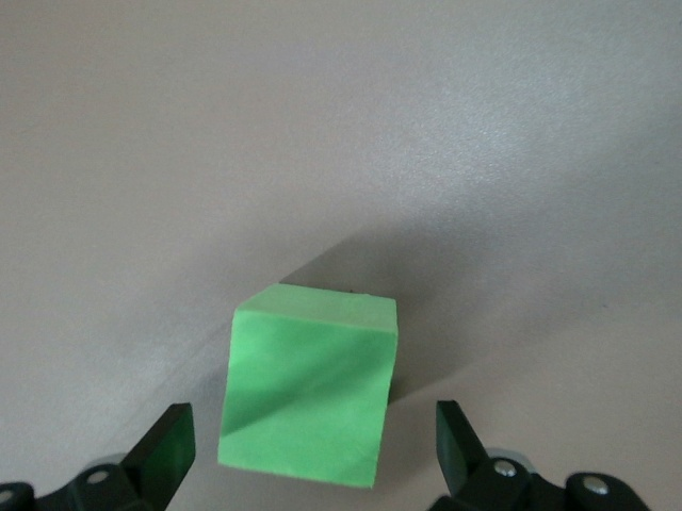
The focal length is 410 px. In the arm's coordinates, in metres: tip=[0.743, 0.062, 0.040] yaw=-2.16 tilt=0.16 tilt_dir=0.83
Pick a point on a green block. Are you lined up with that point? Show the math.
Green block: at (308, 384)
Going straight down, the gripper lands at: (316, 407)
Error right in the picture: about 0.000 m
Error up in the picture: about 0.014 m
Picture right, in the arm's axes = (cos(yaw), sin(yaw)) = (cos(-2.16), sin(-2.16)) = (-0.556, -0.831)
Picture up, in the arm's axes = (-sin(yaw), cos(yaw)) = (0.831, -0.556)
Move = error right * picture right + error up * picture up = 0.000 * (-0.556, -0.831) + 0.014 * (0.831, -0.556) = (0.012, -0.008) m
New position = tip + move = (0.743, 0.062) + (0.012, -0.008) = (0.755, 0.054) m
Distance to move = sqrt(0.012^2 + (-0.008)^2) = 0.014 m
Lined up (within 0.02 m)? 0.014 < 0.02, so yes
